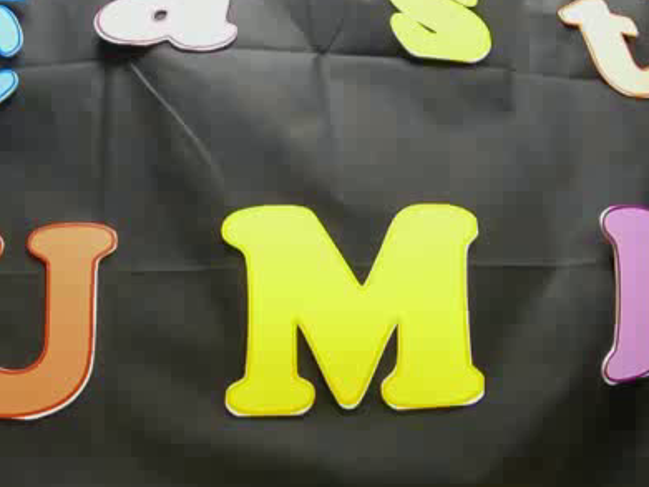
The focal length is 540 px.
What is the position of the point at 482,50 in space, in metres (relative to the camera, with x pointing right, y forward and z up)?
(0.299, 0.866, 0.389)

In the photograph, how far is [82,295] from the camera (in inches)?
23.67

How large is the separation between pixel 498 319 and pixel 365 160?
0.304 m

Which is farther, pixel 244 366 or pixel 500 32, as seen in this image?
pixel 500 32

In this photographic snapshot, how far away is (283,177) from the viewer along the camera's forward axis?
71.0 cm

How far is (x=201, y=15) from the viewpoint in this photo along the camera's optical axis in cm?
78.4

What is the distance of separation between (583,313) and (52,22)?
94.1 cm

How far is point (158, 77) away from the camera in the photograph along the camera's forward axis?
0.719 meters

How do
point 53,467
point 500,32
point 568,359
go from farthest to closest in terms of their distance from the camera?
point 500,32
point 568,359
point 53,467

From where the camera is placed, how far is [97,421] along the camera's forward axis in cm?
56.1

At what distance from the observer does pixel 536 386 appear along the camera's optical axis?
0.663m

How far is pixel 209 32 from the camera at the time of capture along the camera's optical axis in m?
0.777

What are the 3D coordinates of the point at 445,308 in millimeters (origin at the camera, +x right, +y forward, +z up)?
(162, 682, -90)

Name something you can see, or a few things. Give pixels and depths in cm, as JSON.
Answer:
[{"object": "wall", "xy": [284, 145], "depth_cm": 72.6}]

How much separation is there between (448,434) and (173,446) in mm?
355

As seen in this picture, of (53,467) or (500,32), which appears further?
(500,32)

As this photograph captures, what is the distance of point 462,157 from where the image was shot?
30.32 inches

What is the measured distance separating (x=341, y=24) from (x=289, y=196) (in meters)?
0.375
